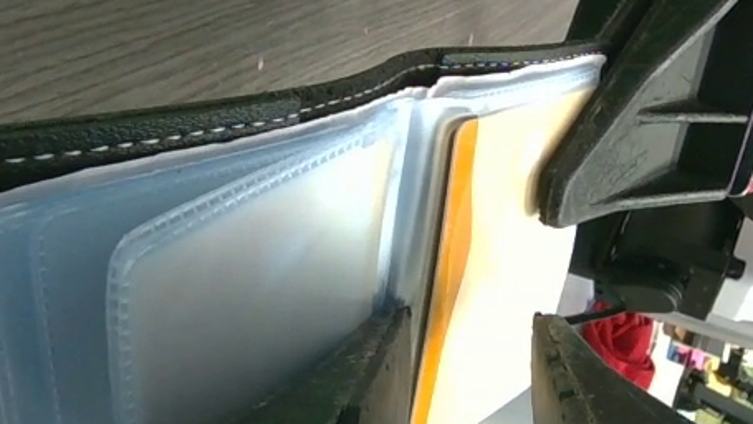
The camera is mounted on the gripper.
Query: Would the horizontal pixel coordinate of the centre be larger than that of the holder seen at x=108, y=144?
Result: Yes.
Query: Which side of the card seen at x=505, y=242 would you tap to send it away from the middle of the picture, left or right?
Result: Left.
